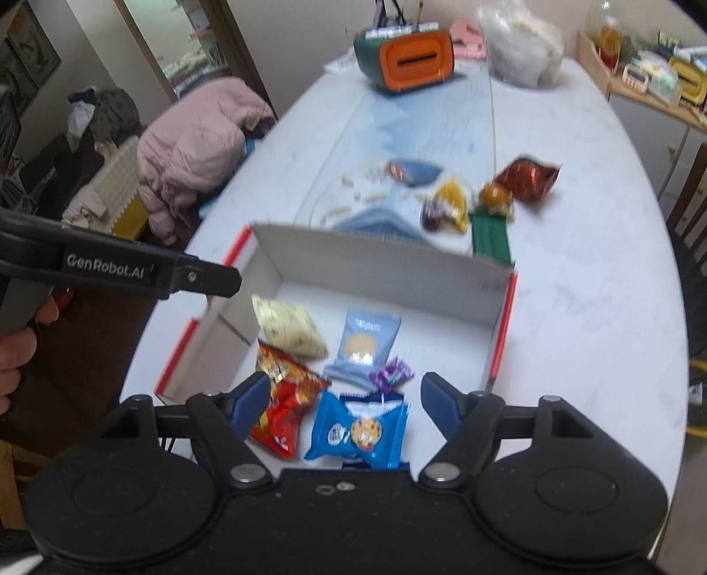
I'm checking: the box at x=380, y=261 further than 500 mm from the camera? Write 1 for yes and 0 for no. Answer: 0
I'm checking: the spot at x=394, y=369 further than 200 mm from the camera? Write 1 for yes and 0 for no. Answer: 1
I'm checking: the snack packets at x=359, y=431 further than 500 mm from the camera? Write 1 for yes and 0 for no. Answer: 0
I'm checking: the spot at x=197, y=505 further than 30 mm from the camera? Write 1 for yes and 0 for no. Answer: 1
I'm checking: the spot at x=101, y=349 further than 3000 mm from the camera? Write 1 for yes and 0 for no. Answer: 0
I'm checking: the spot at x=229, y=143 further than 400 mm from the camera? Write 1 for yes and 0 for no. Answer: 1
